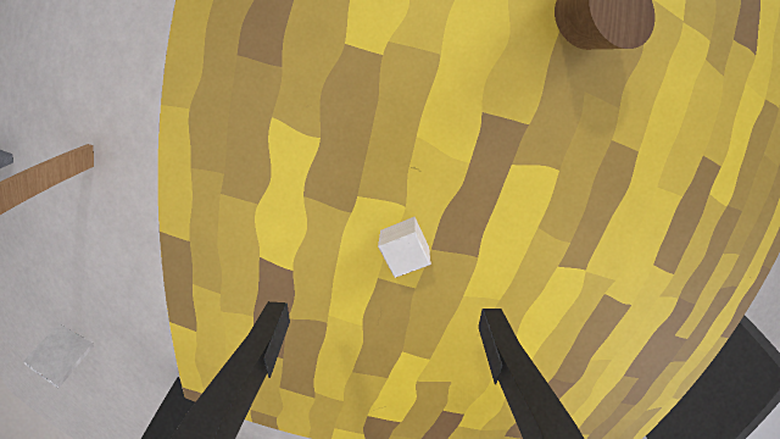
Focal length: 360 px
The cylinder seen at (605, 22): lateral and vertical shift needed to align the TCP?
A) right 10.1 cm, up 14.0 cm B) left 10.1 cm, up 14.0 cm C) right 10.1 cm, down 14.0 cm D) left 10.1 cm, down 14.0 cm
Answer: A) right 10.1 cm, up 14.0 cm
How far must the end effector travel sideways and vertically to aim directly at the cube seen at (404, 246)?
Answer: right 1.0 cm, up 1.4 cm
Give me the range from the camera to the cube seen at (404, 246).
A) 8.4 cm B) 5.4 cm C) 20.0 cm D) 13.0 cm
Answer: C) 20.0 cm
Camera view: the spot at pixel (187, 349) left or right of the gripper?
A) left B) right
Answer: A) left
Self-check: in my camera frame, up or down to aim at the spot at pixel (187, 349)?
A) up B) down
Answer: B) down
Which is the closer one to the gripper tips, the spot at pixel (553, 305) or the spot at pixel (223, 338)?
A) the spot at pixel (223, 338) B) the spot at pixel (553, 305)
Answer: B) the spot at pixel (553, 305)
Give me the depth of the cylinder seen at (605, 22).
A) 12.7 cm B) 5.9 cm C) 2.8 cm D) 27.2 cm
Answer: A) 12.7 cm
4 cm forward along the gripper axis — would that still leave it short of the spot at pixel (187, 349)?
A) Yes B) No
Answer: A) Yes
